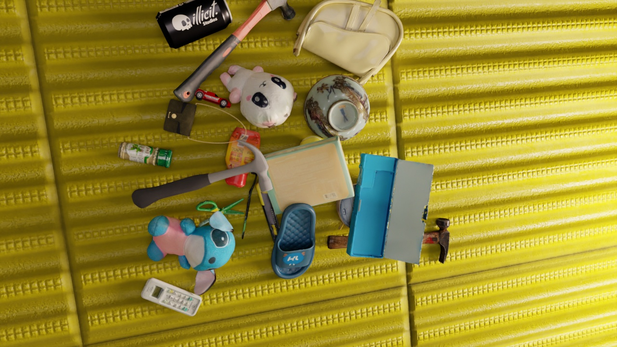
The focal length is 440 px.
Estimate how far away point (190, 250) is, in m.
0.942
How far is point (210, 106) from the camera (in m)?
0.971
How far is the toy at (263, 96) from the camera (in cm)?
99.3
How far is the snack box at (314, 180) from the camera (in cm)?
101.6
